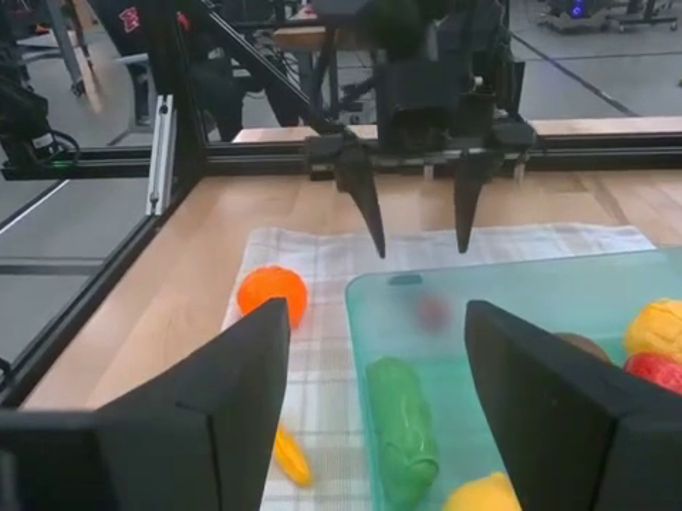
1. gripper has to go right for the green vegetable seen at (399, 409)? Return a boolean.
true
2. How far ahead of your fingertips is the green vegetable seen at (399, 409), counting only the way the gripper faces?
Ignoring sideways offset, the green vegetable seen at (399, 409) is ahead of the fingertips along the tool axis by 11.0 cm.
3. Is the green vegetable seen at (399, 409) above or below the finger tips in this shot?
In the shot, the green vegetable seen at (399, 409) is below the finger tips.
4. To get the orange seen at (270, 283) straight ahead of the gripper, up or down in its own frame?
To aim directly at the orange seen at (270, 283), the end effector must shift, in its own frame, down.
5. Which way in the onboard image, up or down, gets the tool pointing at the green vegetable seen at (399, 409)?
In the camera picture, the jaws need to travel toward the green vegetable seen at (399, 409) by going down.
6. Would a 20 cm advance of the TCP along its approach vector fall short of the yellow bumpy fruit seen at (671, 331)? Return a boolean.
false
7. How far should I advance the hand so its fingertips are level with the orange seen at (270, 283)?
For the fingertips to be even with the orange seen at (270, 283), the arm must advance 21.5 cm.
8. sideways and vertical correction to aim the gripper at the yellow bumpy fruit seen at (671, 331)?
The in-plane displacement between the gripper axis and the yellow bumpy fruit seen at (671, 331) amounts to 18.7 cm right and 8.1 cm down.
